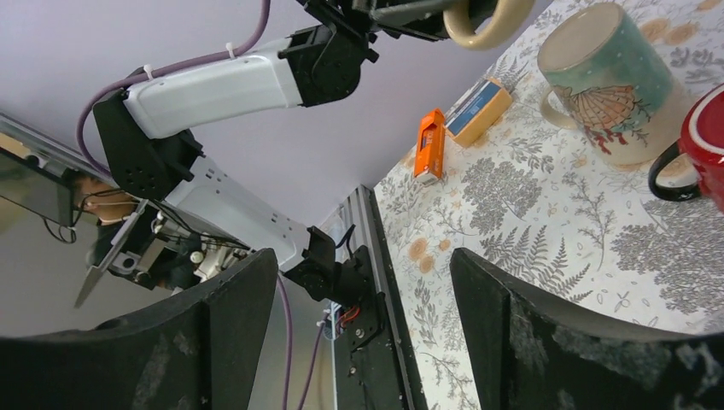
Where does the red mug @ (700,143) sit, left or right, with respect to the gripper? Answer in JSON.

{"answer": "right"}

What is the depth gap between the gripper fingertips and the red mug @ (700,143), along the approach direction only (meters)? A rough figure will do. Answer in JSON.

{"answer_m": 0.11}

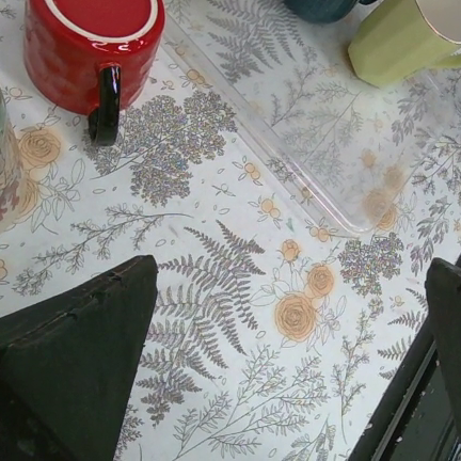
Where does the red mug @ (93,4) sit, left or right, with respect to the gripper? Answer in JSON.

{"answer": "left"}

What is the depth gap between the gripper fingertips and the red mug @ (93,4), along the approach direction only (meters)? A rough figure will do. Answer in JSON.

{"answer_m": 0.20}

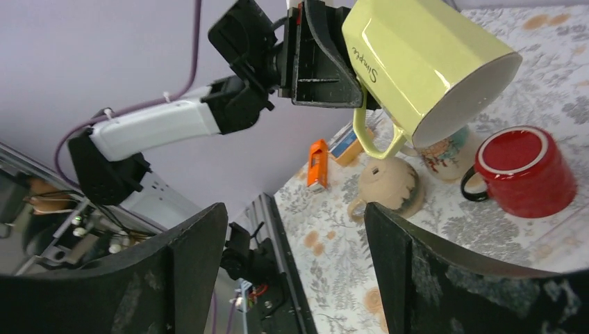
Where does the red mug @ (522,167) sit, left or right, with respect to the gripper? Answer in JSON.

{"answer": "right"}

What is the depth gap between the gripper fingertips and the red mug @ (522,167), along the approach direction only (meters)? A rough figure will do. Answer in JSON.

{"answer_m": 0.13}

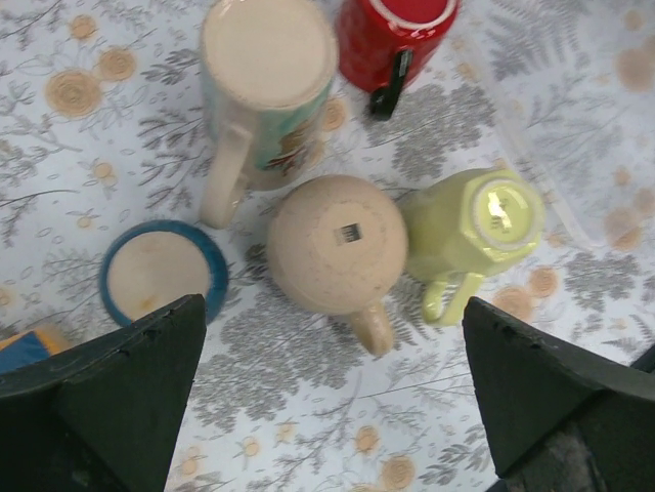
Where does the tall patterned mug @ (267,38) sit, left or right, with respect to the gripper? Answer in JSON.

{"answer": "left"}

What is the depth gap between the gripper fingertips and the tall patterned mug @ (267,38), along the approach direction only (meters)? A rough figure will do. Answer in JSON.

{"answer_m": 0.16}

